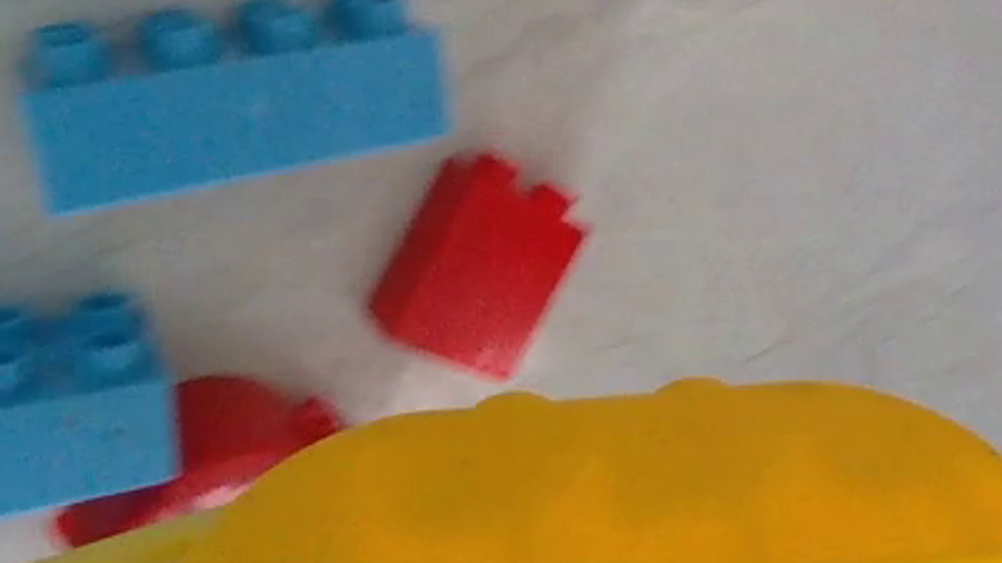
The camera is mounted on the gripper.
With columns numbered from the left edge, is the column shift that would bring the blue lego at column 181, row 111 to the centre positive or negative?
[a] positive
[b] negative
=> a
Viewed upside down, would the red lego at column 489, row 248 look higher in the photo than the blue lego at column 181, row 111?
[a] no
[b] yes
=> b
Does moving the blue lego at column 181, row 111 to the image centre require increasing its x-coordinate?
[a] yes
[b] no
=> a
